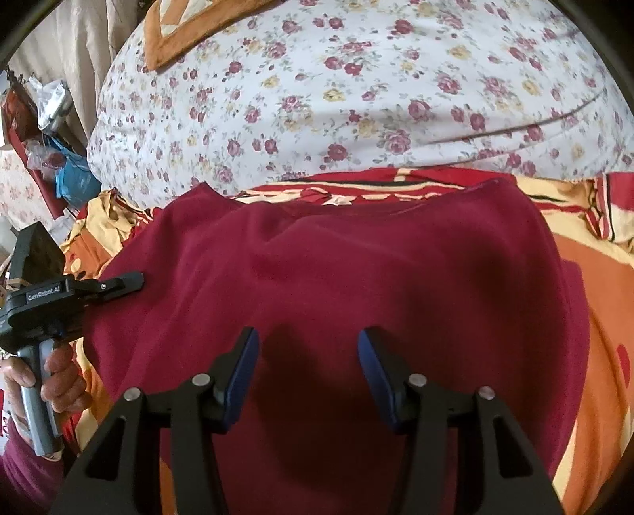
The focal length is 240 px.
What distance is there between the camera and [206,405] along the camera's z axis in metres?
0.069

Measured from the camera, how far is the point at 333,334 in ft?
0.404

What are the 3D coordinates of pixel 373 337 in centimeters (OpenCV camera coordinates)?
(3.0, 3.0, 10.4)

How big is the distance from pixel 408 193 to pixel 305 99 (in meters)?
0.175

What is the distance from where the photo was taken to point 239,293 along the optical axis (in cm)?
15.4

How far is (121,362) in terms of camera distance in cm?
14.5

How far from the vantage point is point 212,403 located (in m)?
0.070

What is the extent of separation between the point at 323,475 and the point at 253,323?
0.095 metres

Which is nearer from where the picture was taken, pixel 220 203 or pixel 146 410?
pixel 146 410

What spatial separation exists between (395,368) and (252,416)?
0.249 feet

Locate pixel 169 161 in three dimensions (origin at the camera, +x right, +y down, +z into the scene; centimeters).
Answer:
(-27.0, -21.6, 39.0)

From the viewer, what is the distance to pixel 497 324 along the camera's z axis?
10.1 cm

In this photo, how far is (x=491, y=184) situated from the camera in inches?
4.61

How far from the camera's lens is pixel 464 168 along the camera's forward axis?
8.63 inches

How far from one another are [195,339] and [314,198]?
0.200 m

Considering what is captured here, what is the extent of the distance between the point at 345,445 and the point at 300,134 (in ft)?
1.033

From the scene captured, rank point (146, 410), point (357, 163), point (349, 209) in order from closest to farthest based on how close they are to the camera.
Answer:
point (146, 410), point (349, 209), point (357, 163)

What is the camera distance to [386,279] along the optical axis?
0.125 meters

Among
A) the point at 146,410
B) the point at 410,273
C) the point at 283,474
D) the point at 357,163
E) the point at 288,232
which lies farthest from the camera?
the point at 357,163

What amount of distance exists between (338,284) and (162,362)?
130 mm

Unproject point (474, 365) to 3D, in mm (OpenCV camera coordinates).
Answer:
(85, 48, 95)

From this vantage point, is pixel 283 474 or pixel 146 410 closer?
pixel 146 410
